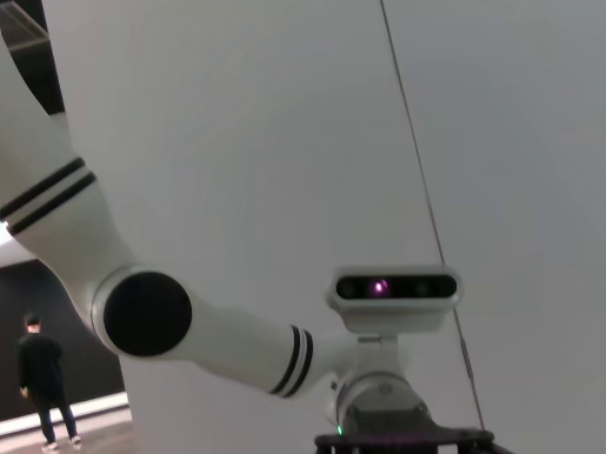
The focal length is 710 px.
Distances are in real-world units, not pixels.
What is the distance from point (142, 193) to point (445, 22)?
16.64 inches

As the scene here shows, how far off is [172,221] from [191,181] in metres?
0.054

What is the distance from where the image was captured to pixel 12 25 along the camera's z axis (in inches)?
124.77

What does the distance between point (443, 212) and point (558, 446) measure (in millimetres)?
308

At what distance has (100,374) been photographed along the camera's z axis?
10.429 ft

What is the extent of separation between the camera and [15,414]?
3.240m

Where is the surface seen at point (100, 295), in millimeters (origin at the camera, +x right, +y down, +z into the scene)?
(-137, 47, 495)

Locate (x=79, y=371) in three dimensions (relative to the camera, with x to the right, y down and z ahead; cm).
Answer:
(-97.3, 63.0, 319.1)

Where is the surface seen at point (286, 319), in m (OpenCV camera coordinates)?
(-0.020, 0.113, 0.871)

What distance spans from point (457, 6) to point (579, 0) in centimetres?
14.2

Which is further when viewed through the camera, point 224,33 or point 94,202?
point 224,33

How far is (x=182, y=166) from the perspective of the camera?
0.889m

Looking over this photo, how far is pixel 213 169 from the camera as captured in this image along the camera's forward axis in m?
0.885

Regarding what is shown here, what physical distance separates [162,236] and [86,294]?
391 millimetres

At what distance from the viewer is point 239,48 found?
880 mm

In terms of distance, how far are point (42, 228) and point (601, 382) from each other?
0.658m

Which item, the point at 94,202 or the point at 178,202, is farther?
the point at 178,202

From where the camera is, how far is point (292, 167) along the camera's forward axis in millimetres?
876

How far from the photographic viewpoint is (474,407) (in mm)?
855

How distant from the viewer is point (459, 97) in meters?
0.852

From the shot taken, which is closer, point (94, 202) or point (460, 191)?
point (94, 202)
